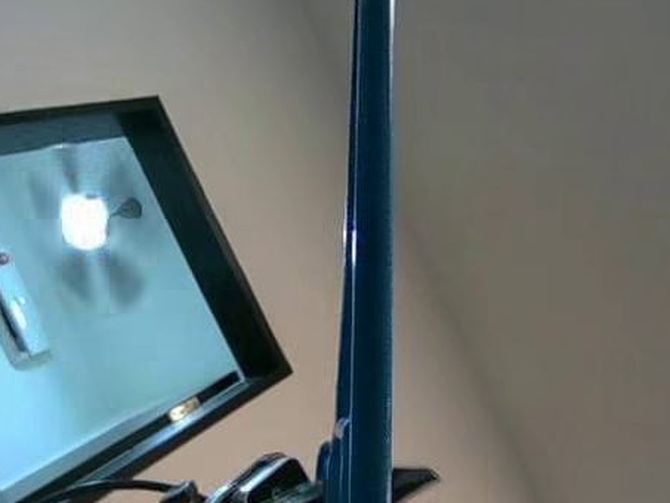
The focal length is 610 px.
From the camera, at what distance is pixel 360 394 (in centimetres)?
8.2

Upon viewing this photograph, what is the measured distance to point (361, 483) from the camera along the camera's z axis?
0.077m

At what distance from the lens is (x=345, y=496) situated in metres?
0.076

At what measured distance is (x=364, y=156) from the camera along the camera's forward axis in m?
0.087

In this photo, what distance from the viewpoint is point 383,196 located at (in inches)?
3.39

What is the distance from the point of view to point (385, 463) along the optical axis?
0.079 metres

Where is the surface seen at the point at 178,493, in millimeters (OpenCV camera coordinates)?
(-61, 94, 227)

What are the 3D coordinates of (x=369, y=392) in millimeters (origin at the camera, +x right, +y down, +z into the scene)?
(5, 19, 82)

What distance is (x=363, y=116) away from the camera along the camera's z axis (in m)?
0.089

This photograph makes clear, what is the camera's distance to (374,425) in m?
0.080

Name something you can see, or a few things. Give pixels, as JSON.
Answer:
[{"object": "glowing ceiling lamp", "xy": [86, 221]}]
